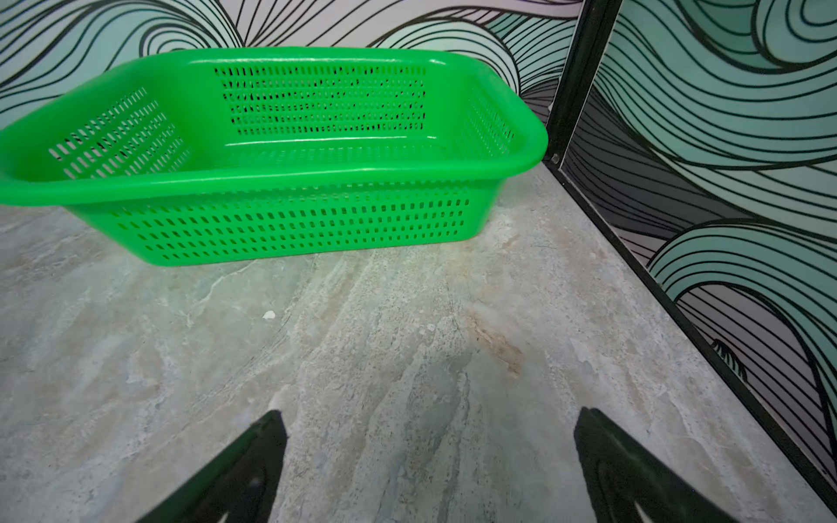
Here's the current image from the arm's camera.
[request] Measure the sideways offset of the bright green perforated basket at pixel (219, 155) from the jaws.
[reply] left 9.9 in
[request] Measured only along the gripper's pointing direction, how far away from the fingertips is the bright green perforated basket at pixel (219, 155)?
[reply] 12.3 in
[request] Relative to the claw's center line in the wrist camera, how far up or down is the bright green perforated basket at pixel (219, 155)?
[reply] up 1.2 in
